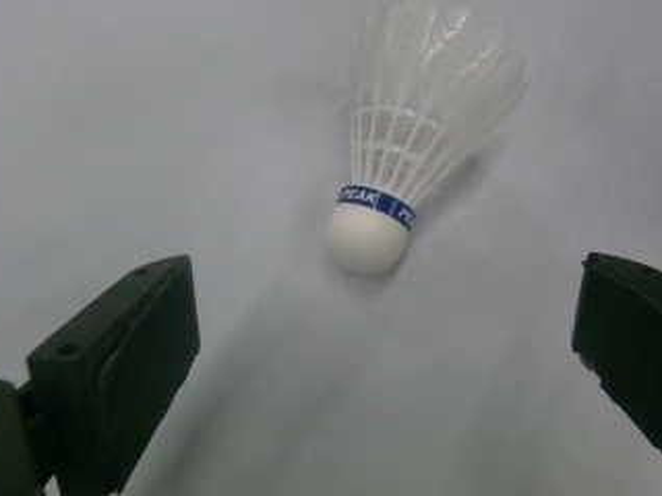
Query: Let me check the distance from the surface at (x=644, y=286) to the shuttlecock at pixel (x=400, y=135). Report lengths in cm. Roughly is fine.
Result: 8 centimetres
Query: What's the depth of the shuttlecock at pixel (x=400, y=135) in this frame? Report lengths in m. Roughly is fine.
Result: 0.14 metres
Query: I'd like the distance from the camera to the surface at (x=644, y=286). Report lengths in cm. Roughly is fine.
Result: 7 centimetres
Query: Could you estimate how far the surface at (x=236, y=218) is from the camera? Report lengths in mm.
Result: 154 millimetres
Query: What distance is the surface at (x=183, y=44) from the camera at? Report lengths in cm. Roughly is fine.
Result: 18 centimetres
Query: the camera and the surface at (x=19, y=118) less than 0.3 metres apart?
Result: yes
